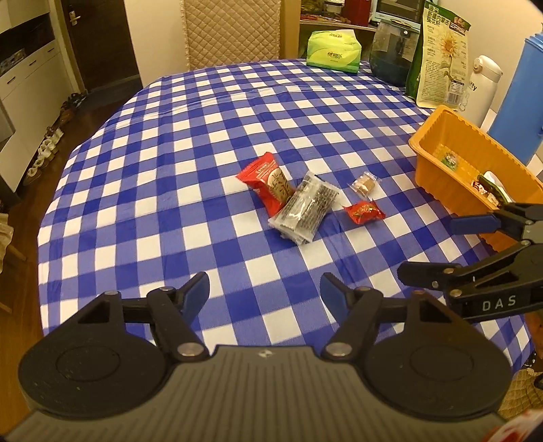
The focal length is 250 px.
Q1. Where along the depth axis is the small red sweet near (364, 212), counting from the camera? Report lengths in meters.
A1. around 0.258 metres

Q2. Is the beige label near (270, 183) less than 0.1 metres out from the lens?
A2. no

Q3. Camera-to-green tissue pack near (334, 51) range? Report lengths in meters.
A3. around 0.509 metres

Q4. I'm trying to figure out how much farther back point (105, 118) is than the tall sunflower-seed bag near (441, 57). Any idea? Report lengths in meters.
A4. around 1.475 metres

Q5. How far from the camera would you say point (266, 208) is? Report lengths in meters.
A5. around 0.279 metres

